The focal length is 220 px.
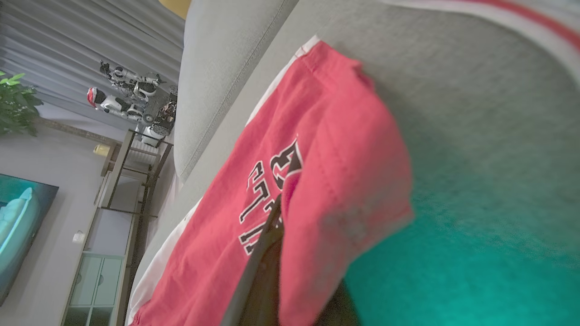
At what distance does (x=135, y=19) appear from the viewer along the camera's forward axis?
2707mm

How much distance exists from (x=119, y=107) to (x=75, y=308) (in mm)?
2534

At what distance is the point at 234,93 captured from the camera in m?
0.455

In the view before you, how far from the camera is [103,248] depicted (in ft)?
6.336

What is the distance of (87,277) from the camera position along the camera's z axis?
173.5 cm

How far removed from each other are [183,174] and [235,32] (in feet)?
1.148

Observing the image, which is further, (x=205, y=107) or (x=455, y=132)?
(x=205, y=107)

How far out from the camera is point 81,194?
239.7 centimetres

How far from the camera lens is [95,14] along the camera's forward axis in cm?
254.0

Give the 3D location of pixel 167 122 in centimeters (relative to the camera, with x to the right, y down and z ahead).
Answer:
(-167.2, -80.1, 301.5)

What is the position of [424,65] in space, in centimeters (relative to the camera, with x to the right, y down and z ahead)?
(5.7, -4.9, 9.3)

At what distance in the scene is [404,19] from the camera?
0.107 m

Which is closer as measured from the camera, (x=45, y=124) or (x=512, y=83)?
(x=512, y=83)

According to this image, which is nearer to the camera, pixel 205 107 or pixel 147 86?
pixel 205 107

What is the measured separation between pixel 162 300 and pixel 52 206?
9.933 ft

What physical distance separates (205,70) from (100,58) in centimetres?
353.8

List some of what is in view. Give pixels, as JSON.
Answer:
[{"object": "red cloth", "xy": [317, 181]}]

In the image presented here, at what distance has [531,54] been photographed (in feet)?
0.217
